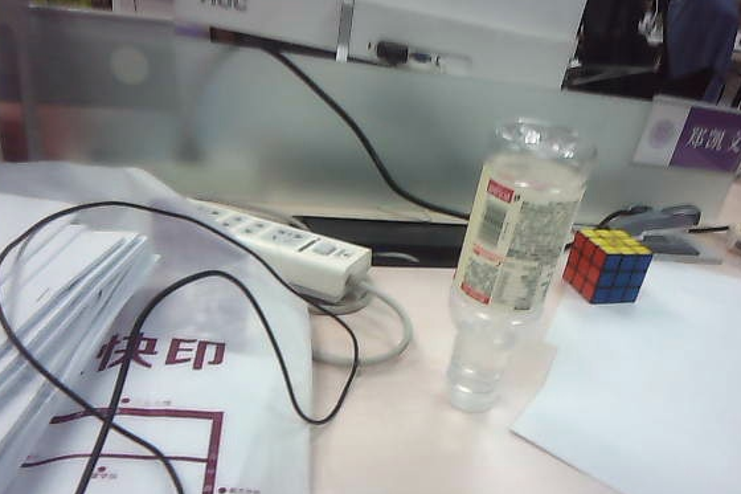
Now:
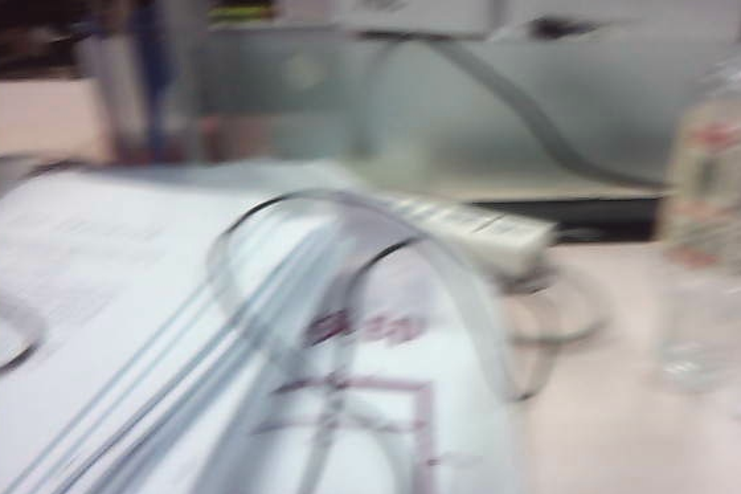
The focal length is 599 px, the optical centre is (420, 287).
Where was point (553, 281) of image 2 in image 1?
[368, 303]
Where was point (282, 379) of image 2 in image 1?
[67, 405]
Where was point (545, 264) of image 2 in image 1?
[363, 286]
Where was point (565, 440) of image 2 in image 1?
[357, 461]
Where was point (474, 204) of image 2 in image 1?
[304, 219]
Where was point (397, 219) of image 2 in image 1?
[219, 233]
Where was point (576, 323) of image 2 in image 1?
[382, 345]
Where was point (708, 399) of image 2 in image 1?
[488, 419]
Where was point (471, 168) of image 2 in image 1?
[307, 181]
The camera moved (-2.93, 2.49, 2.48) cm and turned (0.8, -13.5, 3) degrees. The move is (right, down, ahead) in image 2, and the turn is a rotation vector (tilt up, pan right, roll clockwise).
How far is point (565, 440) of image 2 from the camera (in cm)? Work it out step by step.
In image 1: (357, 461)
Lens distortion: small
With the camera's turn undone = (357, 461) rotated by (-0.8, 13.5, -3) degrees = (508, 470)
Disparity in x = 508 - 565 = -57 px
Pixels from centre = 508 - 420 = 88 px
Depth = (focal length * move right - pixels from centre * move ahead) / disparity = (599 * (-2.93) - 88 * 2.48) / (-57) = (-1755.07 - 218.24) / (-57) = -1973.31 / (-57) = 34.6 cm
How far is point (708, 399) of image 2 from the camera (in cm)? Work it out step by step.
In image 1: (488, 419)
Lens distortion: small
With the camera's turn undone = (488, 419) rotated by (-0.8, 13.5, -3) degrees = (646, 428)
Disparity in x = 646 - 708 = -62 px
Pixels from centre = 646 - 420 = 226 px
Depth = (focal length * move right - pixels from centre * move ahead) / disparity = (599 * (-2.93) - 226 * 2.48) / (-62) = (-1755.07 - 560.48) / (-62) = -2315.55 / (-62) = 37.3 cm
